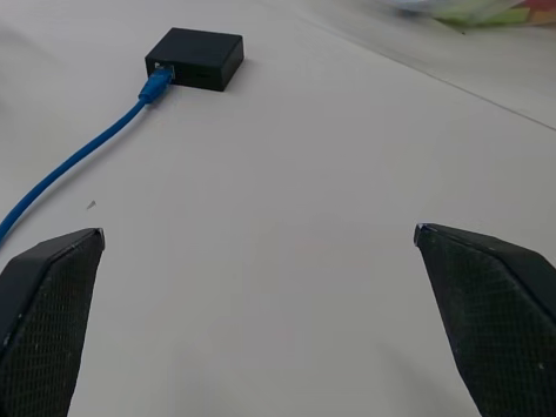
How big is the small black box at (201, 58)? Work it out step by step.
Real size ≈ 5.8 cm
Opposite edges: (152, 51), (239, 65)
Size in pixels = √((239 − 152)² + (65 − 51)²) = 88 px
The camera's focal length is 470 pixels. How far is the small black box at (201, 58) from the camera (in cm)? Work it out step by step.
Distance = focal length × real size / size in pixels = 470 × 5.8 / 88 = 31.0 cm
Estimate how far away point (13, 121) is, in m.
0.289
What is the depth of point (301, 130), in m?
0.265
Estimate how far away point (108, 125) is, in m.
0.280
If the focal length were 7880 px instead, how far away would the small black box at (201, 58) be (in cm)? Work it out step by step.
Distance = focal length × real size / size in pixels = 7880 × 5.8 / 88 = 519.4 cm
